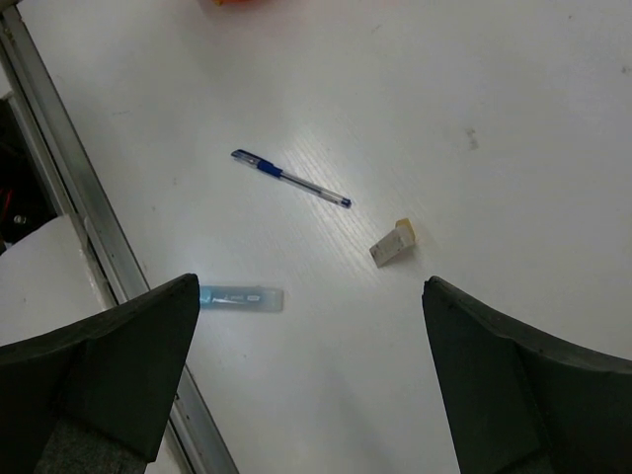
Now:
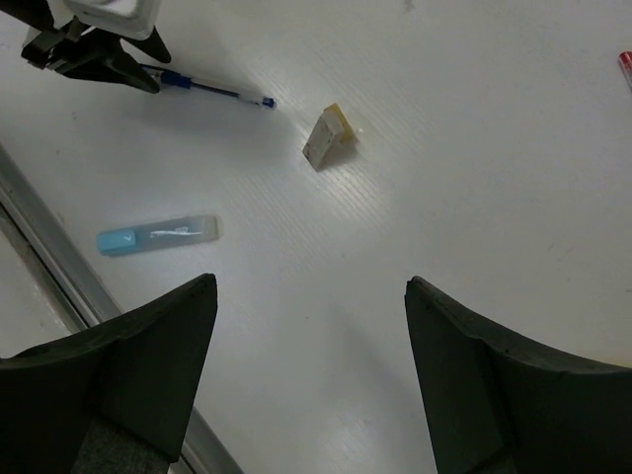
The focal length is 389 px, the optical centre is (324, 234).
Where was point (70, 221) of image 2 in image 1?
[153, 270]
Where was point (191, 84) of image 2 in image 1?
[281, 175]
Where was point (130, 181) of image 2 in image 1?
[213, 245]
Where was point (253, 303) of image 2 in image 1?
[305, 373]
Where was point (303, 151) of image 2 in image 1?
[370, 249]
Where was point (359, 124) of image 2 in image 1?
[421, 235]
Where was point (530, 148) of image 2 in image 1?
[564, 281]
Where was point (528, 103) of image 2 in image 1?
[566, 243]
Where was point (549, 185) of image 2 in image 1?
[578, 315]
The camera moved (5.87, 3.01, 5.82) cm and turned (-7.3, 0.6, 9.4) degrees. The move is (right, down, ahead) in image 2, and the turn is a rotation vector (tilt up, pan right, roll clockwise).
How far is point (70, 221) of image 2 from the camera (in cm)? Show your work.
Same point in image 1: (153, 270)
Lens distortion: small
With the camera's turn undone = (153, 270) rotated by (7.3, -0.6, -9.4) degrees = (154, 248)
Parallax in x = 154 - 70 = 84 px
Pixels from centre = 154 - 324 = -170 px
Depth = (focal length * move right - pixels from centre * move ahead) / parallax = (389 * 5.87 - (-170) * 5.82) / 84 = (2283.43 - (-989.4)) / 84 = 3272.83 / 84 = 39.0 cm
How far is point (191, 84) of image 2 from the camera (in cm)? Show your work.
Same point in image 1: (281, 175)
Lens distortion: small
With the camera's turn undone = (281, 175) rotated by (7.3, -0.6, -9.4) degrees = (262, 132)
Parallax in x = 262 - 191 = 71 px
Pixels from centre = 262 - 324 = -62 px
Depth = (focal length * move right - pixels from centre * move ahead) / parallax = (389 * 5.87 - (-62) * 5.82) / 71 = (2283.43 - (-360.84)) / 71 = 2644.27 / 71 = 37.2 cm
